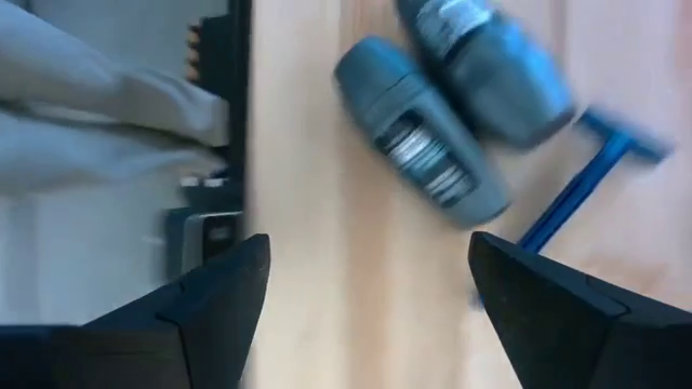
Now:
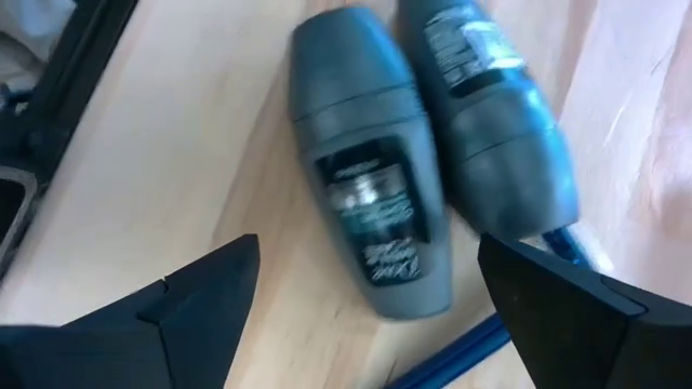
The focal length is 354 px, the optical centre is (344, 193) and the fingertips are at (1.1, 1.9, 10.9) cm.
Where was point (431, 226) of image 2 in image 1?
[461, 155]
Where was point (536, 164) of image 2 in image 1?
[522, 79]
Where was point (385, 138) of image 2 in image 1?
[408, 111]
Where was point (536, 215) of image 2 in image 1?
[534, 114]
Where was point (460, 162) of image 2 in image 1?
[469, 101]
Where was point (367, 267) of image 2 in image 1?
[432, 197]
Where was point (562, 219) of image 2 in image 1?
[557, 109]
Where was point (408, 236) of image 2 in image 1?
[450, 166]
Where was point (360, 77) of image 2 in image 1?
[380, 82]
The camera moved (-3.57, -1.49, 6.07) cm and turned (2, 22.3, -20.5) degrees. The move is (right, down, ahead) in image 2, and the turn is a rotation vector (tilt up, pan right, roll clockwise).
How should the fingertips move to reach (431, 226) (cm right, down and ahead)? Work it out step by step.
Match in image 1: (461, 155)
Lens distortion: small
Without the rotation = (461, 155) rotated by (-2, -22.3, 20.5) degrees = (325, 186)
Shift in x = 325 − 431 = -106 px
Pixels from centre = 325 − 344 = -19 px
Depth = (focal length × move right − pixels from centre × move ahead) ÷ shift = (354 × (-3.57) − (-19) × 6.07) ÷ (-106) = (-1263.78 − (-115.33)) ÷ (-106) = -1148.45 ÷ (-106) = 10.8 cm
Right of the camera = (x − centre x) × depth ÷ focal length = (431 − 344) × 10.8 ÷ 354 = 2.7 cm
Down from the camera = (y − centre y) × depth ÷ focal length = (226 − 193) × 10.8 ÷ 354 = 1.0 cm
From the fingertips = (right, down, depth) − fingertips = (2.7, 1.0, 10.8) − (1.1, 1.9, 10.9) = (1.6, -0.9, -0.1) cm
Is that point where the fingertips would close? yes
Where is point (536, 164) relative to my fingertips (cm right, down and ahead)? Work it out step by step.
Match in image 1: (522, 79)
Lens distortion: small
Without the rotation = (522, 79) rotated by (-2, -22.3, 20.5) degrees = (395, 143)
Shift in x = 395 − 536 = -141 px
Pixels from centre = 395 − 344 = 51 px
Depth = (focal length × move right − pixels from centre × move ahead) ÷ shift = (354 × (-3.57) − 51 × 6.07) ÷ (-141) = (-1263.78 − 309.57) ÷ (-141) = -1573.35 ÷ (-141) = 11.2 cm
Right of the camera = (x − centre x) × depth ÷ focal length = (536 − 344) × 11.2 ÷ 354 = 6.1 cm
Down from the camera = (y − centre y) × depth ÷ focal length = (164 − 193) × 11.2 ÷ 354 = -0.9 cm
From the fingertips = (right, down, depth) − fingertips = (6.1, -0.9, 11.2) − (1.1, 1.9, 10.9) = (5.0, -2.8, 0.3) cm
Is that point where the fingertips would close? no
